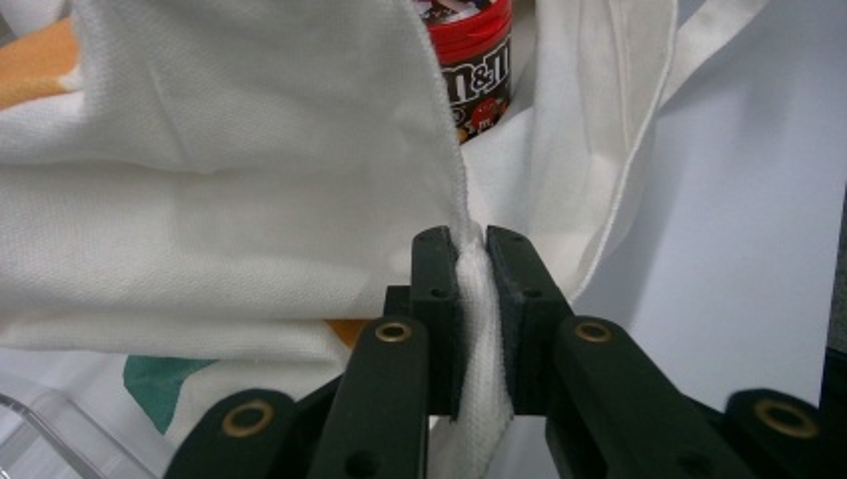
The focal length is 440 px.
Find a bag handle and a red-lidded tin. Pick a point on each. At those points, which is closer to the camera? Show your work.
Bag handle: pixel (722, 20), depth ≈ 21.6 cm
Red-lidded tin: pixel (468, 24), depth ≈ 16.6 cm
Compare the depths: 16.6 < 21.6
Closer: red-lidded tin
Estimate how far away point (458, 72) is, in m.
0.18
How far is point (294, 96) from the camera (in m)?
0.10
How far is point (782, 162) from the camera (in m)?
0.19
